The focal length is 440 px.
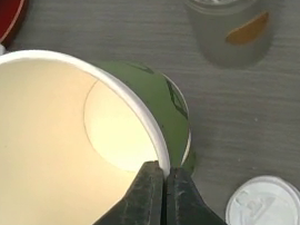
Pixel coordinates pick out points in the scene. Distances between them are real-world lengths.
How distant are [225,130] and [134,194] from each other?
1.518 ft

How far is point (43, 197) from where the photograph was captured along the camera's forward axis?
0.190m

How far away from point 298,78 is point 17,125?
0.455 metres

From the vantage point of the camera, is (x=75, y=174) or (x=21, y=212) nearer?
(x=21, y=212)

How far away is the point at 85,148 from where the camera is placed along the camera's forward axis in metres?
0.217

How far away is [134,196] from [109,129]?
0.109 meters

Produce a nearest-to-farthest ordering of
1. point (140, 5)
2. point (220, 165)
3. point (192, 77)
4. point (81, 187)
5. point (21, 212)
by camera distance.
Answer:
point (21, 212), point (81, 187), point (220, 165), point (192, 77), point (140, 5)

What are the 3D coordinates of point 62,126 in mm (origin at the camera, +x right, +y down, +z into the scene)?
(-40, 7, 205)

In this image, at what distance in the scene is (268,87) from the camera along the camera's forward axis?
0.567 m

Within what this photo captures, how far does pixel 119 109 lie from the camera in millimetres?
211

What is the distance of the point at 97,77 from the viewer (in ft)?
0.437

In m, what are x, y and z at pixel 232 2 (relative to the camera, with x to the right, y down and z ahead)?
(0.087, -0.115, 0.455)

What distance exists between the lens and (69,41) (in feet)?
2.256

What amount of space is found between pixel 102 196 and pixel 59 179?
0.072ft

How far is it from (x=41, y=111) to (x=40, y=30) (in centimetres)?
55.3

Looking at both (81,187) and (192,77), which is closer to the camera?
(81,187)

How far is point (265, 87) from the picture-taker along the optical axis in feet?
1.866

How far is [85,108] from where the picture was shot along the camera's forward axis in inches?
8.49

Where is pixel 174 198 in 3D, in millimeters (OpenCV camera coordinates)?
(6, 22, 109)

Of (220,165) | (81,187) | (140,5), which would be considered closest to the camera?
(81,187)

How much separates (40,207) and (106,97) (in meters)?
0.059

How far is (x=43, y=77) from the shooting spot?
17.0 centimetres

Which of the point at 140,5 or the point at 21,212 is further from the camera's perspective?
the point at 140,5
